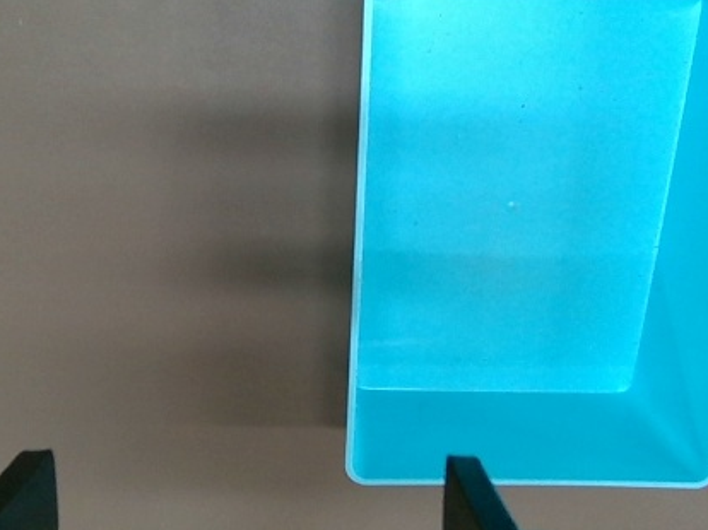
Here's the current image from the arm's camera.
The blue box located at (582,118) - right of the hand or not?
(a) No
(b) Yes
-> b
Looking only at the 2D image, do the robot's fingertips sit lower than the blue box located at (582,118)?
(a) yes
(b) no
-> a
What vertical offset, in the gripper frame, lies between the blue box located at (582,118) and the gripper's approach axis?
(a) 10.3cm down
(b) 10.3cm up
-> b
